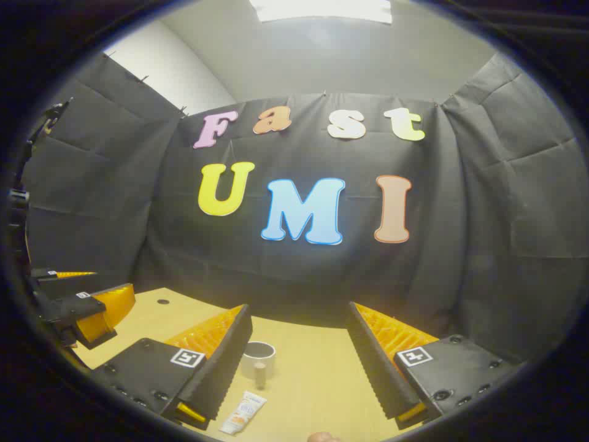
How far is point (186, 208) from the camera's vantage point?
1022 mm

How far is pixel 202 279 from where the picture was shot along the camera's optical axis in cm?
91.7

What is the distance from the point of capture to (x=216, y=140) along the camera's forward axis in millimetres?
1129

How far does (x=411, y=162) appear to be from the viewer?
32.78 inches

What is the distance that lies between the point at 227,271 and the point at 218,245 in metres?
0.158

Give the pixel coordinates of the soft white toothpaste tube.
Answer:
[243,413]

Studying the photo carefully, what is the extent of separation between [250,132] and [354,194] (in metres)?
0.773

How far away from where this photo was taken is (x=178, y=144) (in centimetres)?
120.1

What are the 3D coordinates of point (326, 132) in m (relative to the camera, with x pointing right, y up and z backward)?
(0.170, 0.555, -0.985)

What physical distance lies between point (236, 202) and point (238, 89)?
2673 mm

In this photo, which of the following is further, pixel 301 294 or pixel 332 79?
pixel 332 79

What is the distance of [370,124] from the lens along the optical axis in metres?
0.945

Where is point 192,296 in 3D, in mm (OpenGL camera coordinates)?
(-555, -455, -894)

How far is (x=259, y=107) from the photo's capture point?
1.160 m

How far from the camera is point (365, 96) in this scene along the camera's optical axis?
3.351 ft

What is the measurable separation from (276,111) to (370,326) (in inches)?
53.70

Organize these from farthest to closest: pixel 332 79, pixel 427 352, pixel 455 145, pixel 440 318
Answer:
pixel 332 79, pixel 455 145, pixel 440 318, pixel 427 352

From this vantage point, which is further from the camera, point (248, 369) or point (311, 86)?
point (311, 86)
